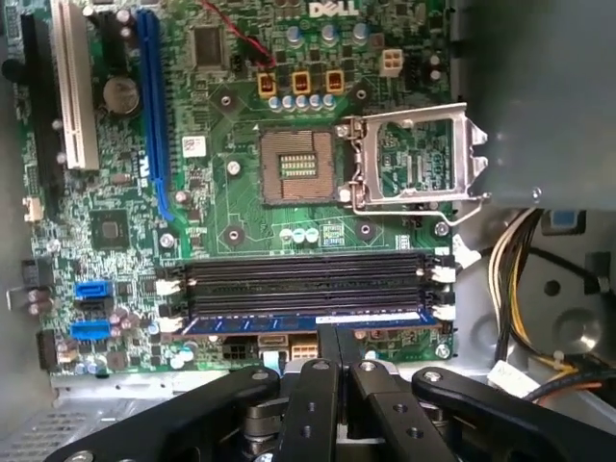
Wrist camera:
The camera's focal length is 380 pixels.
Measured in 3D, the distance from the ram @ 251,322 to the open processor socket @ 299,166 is 9.0 cm.
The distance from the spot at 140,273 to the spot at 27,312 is 6.7 cm.
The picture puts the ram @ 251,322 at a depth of 20.6 cm.
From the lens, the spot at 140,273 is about 22.2 cm away.
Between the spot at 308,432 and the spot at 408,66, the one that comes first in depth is the spot at 308,432.
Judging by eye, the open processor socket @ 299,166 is 21.3 cm from the camera.
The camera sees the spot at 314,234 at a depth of 21.2 cm.
